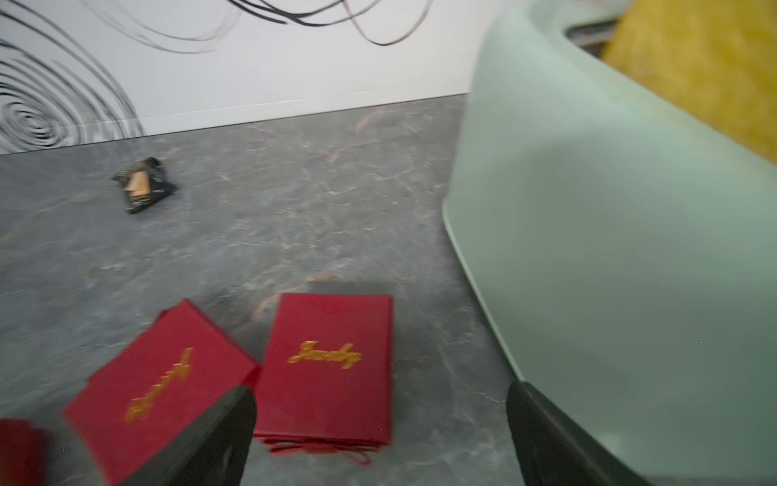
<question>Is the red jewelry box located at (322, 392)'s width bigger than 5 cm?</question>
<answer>yes</answer>
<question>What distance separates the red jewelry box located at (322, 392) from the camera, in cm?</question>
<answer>16.3 cm from the camera.</answer>
